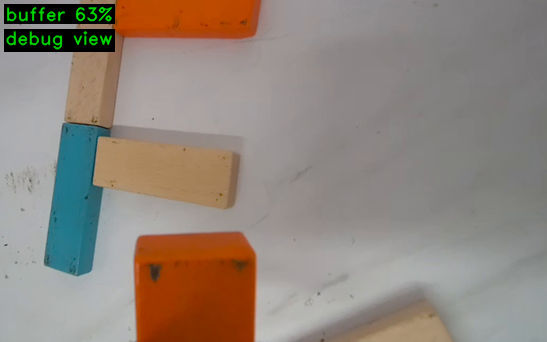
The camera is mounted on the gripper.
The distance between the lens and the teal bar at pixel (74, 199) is twenty centimetres.
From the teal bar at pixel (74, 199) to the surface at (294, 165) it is fourteen centimetres.
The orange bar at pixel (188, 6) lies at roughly twenty centimetres from the camera.
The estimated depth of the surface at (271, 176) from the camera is twenty centimetres.
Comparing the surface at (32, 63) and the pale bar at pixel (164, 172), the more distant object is the surface at (32, 63).
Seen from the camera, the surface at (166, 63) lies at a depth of twenty-one centimetres.
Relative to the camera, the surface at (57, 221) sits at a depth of twenty centimetres.
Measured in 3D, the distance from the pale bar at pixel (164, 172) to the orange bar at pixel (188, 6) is nine centimetres.
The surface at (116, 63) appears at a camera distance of twenty-one centimetres.
